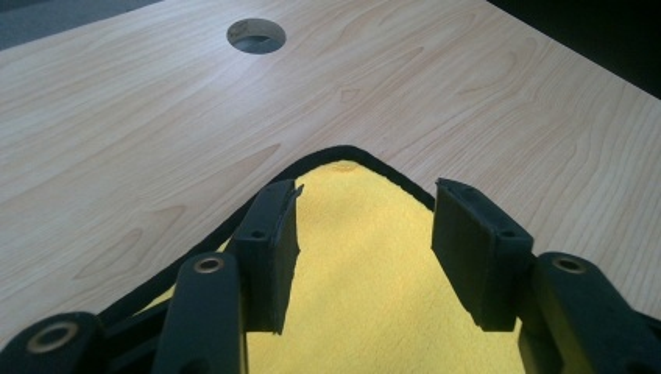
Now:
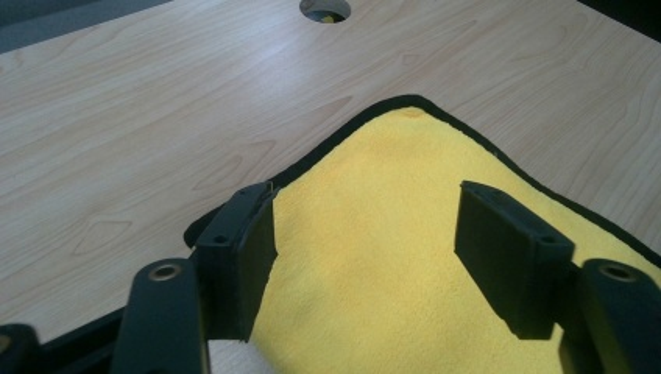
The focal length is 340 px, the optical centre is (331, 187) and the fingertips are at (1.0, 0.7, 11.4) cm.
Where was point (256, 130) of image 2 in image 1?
[163, 192]
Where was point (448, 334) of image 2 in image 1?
out of view
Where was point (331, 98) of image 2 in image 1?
[256, 148]
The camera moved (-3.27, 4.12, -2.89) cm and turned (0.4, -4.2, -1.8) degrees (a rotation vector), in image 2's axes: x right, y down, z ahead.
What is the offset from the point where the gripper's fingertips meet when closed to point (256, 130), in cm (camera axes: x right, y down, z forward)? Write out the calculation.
Same point in image 1: (163, 192)
Lens distortion: small
Corrected for the turn = (163, 192) rotated by (-0.4, 4.2, 1.8) degrees = (193, 189)
Shift in x = 193 - 256 = -63 px
Pixels from centre = 193 - 331 = -138 px
Depth = (focal length * move right - pixels from centre * move ahead) / shift = (340 * (-3.27) - (-138) * (-2.89)) / (-63) = (-1111.8 - 398.82) / (-63) = -1510.62 / (-63) = 24.0 cm
Right of the camera = (x - centre x) * depth / focal length = (256 - 331) * 24.0 / 340 = -5.3 cm
Down from the camera = (y - centre y) * depth / focal length = (130 - 187) * 24.0 / 340 = -4.0 cm
Offset = (right, down, depth) - fingertips = (-5.3, -4.0, 24.0) - (1.0, 0.7, 11.4) = (-6.3, -4.7, 12.6) cm
Would closing now pinch that exact spot? no
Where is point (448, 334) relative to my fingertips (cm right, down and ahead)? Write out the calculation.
Same point in image 1: out of view, so can't triangulate
Estimated depth: about 16.8 cm
Right of the camera = (x - centre x) * depth / focal length = (448 - 331) * 16.8 / 340 = 5.8 cm
Down from the camera = (y - centre y) * depth / focal length = (334 - 187) * 16.8 / 340 = 7.3 cm
Offset = (right, down, depth) - fingertips = (5.8, 7.3, 16.8) - (1.0, 0.7, 11.4) = (4.8, 6.6, 5.4) cm
Would closing now pinch that exact spot? no
